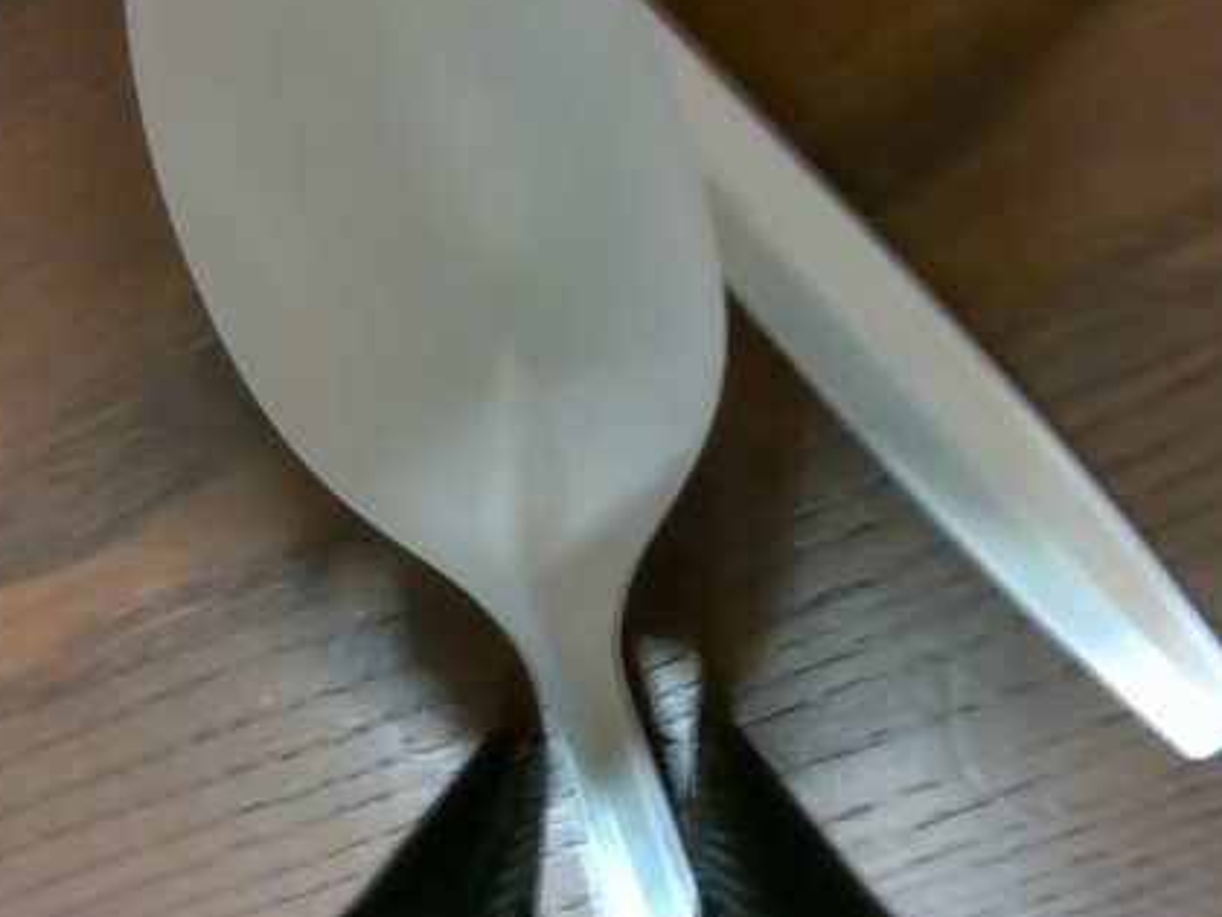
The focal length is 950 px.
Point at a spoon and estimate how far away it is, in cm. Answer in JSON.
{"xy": [423, 149], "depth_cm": 7.2}
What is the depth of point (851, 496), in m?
0.08
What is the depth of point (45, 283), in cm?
7.9
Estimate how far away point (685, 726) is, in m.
0.09
